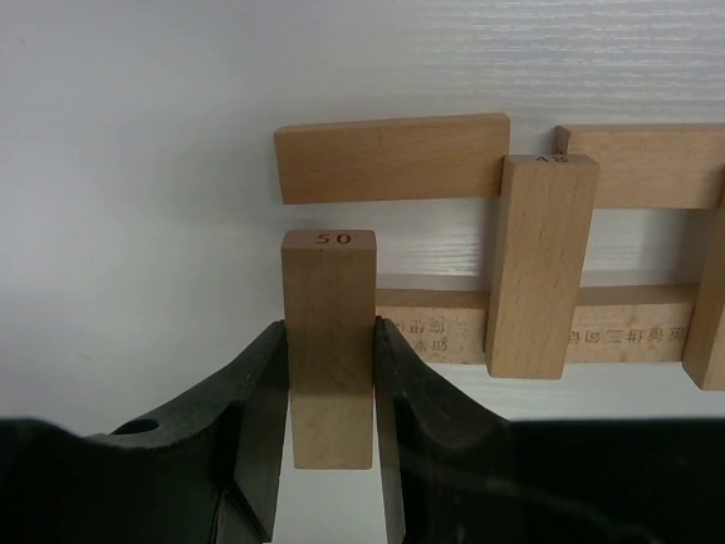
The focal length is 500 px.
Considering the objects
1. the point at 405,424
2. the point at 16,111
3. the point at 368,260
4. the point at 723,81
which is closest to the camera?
the point at 405,424

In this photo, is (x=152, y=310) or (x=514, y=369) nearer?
(x=514, y=369)

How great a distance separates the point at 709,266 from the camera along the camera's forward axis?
161mm

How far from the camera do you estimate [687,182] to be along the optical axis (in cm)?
15.4

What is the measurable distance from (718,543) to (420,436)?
42mm

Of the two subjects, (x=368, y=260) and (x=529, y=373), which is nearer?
(x=368, y=260)

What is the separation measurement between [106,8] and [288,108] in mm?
68

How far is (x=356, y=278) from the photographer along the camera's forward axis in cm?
13.2

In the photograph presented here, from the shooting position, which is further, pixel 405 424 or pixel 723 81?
pixel 723 81

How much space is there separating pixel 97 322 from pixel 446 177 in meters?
0.163

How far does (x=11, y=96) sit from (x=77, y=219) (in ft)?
0.161

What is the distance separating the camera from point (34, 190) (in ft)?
0.628

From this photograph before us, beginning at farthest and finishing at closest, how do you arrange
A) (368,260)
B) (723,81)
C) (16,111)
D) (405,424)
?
(16,111) → (723,81) → (368,260) → (405,424)

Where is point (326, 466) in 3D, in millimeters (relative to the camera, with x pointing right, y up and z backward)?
(-12, -62, -157)

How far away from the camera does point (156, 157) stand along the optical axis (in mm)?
181

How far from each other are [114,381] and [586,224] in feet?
0.691

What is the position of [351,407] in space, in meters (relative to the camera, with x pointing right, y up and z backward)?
(-0.003, -0.040, -0.147)

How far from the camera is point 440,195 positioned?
16.3cm

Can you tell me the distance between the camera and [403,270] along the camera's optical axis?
19.2 centimetres

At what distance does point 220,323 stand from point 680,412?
0.639 ft

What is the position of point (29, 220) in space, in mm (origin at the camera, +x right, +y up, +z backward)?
(-136, 21, -197)

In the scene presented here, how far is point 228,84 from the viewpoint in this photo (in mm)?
168

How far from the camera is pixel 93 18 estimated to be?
16.2 centimetres
